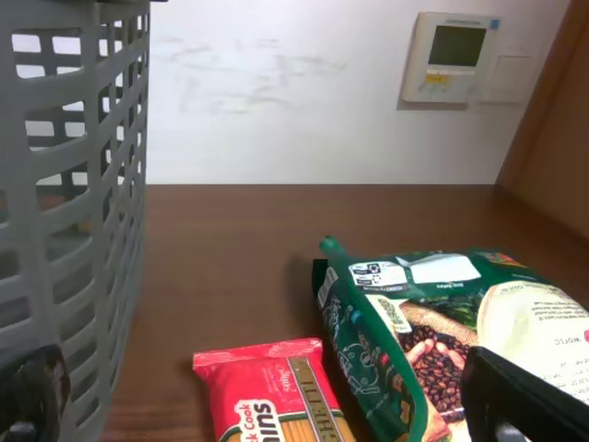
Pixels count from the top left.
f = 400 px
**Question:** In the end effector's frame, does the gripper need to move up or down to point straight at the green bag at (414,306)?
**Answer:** down

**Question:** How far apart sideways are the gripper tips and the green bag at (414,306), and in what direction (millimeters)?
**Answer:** right by 112

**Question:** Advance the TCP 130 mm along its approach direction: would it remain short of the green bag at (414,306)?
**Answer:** Yes

